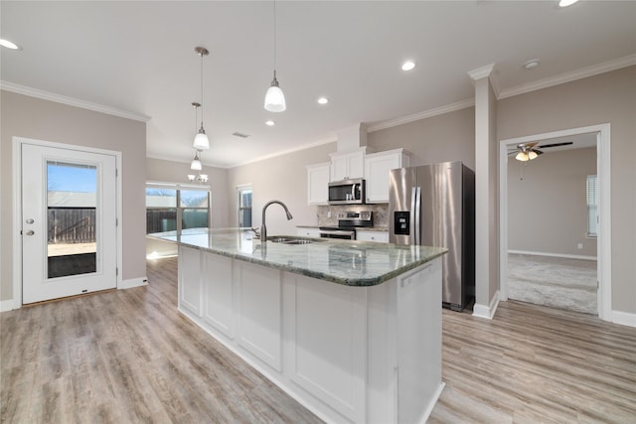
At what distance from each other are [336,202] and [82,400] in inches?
152

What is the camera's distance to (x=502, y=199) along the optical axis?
3.22 metres

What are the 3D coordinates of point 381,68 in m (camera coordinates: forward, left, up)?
(2.74, -0.69, 1.58)

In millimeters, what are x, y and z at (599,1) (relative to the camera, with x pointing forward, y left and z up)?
(1890, -2126, 1590)

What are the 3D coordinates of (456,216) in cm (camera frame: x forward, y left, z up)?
(292, -162, -6)

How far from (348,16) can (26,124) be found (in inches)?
163

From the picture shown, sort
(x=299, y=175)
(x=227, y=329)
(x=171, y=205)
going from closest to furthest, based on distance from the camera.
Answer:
(x=227, y=329) → (x=299, y=175) → (x=171, y=205)

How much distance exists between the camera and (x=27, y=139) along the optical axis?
318 centimetres

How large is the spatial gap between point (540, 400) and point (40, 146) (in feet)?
18.6

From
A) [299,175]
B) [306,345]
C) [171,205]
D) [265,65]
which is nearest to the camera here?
[306,345]

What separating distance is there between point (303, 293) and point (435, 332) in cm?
86

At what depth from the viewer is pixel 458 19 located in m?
2.06

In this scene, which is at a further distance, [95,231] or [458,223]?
[95,231]

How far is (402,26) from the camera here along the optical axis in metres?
2.14

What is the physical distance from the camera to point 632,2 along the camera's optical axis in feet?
6.17

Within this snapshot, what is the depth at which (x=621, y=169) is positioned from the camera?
261 centimetres

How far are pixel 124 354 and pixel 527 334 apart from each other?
361 centimetres

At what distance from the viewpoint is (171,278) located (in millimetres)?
4512

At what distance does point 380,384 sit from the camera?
1.17 metres

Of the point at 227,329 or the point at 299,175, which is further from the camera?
the point at 299,175

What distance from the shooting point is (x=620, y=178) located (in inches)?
103

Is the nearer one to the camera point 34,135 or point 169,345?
point 169,345

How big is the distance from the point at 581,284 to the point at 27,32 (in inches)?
294
